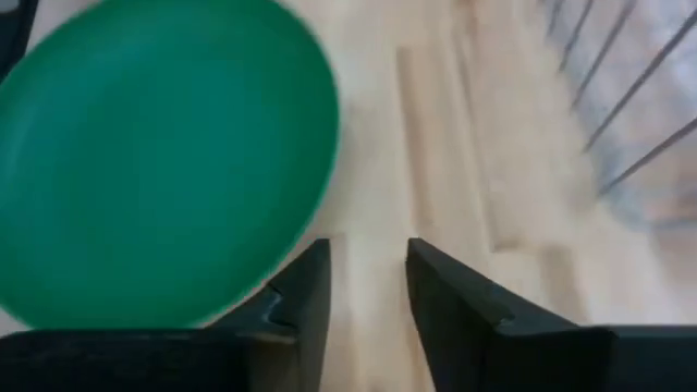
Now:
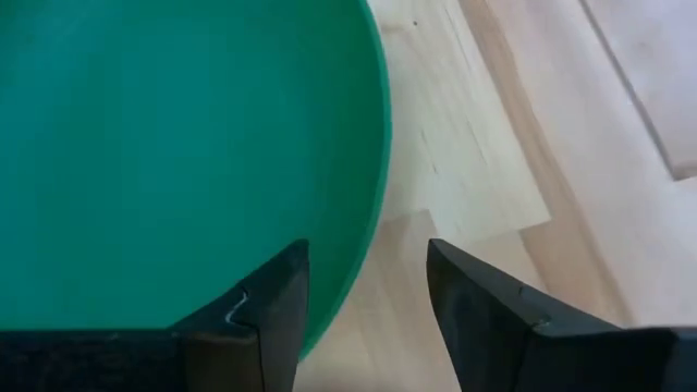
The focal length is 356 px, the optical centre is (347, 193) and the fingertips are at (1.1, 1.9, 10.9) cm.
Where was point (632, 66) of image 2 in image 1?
[487, 156]
